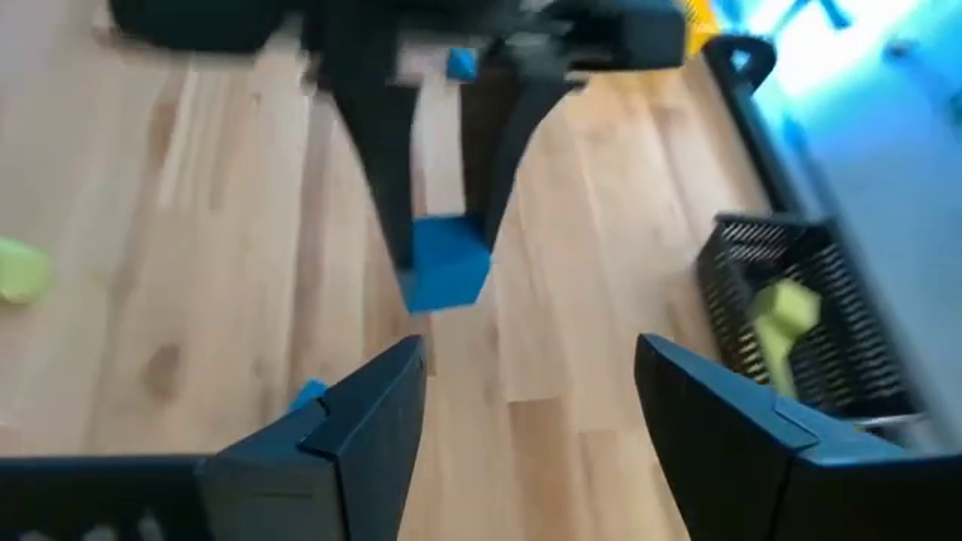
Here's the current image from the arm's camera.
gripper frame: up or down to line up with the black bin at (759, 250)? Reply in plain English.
The gripper should go down.
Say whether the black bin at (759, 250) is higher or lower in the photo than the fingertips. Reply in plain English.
The black bin at (759, 250) is higher in the photo.
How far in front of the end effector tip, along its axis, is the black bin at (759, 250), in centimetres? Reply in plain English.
Roughly 28.6 cm.
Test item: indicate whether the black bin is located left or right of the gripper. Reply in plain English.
That's right.
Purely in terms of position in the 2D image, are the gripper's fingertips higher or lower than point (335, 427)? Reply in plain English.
The gripper's fingertips are higher in the 2D image.
